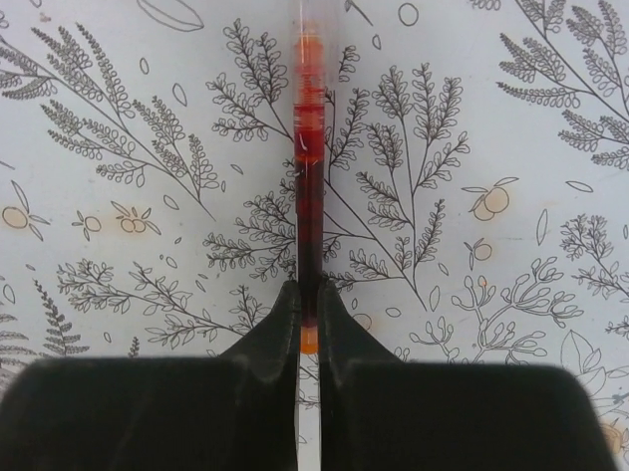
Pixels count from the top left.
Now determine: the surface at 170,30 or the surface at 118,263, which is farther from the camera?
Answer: The surface at 118,263.
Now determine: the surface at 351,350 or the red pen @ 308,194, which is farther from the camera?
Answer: The red pen @ 308,194.
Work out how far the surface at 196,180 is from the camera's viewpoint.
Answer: 135 millimeters.
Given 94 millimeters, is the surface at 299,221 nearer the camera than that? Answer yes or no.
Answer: No.
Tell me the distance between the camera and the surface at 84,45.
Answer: 119 millimeters.
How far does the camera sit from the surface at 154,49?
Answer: 120 millimeters.
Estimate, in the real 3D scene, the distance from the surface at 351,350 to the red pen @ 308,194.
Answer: 62 millimeters.
